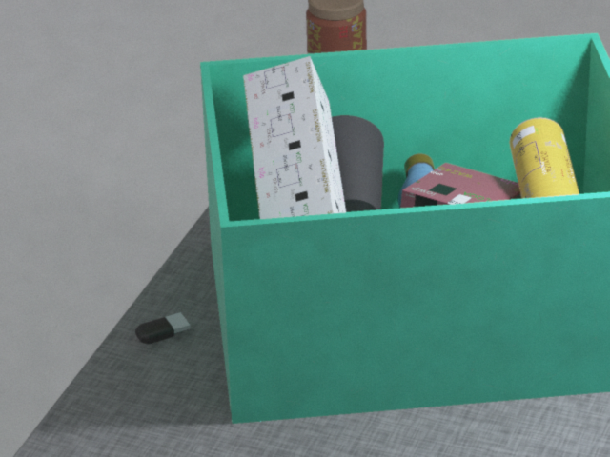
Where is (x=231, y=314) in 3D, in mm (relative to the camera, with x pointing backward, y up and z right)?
(-1931, -78, -66)

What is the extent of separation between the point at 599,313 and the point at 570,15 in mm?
2394

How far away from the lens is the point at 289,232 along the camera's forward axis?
1.889 metres

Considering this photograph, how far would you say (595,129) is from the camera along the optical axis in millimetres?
2164

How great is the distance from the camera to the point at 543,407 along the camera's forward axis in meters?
2.008

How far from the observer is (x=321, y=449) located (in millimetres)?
1965

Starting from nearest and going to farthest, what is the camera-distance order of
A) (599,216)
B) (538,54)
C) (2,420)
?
(599,216) < (538,54) < (2,420)

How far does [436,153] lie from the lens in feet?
7.234

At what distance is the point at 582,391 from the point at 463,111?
1.087 feet

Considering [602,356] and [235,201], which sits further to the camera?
[235,201]

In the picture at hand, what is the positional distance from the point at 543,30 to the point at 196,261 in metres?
2.148

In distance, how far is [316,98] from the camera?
202.4 cm

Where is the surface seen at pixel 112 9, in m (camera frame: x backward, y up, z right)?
(-4.374, 0.448, -0.391)

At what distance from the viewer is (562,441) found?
6.449 feet

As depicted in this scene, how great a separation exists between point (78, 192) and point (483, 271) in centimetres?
194.7

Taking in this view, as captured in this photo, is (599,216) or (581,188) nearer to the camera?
(599,216)

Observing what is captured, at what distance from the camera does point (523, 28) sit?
4.260 m
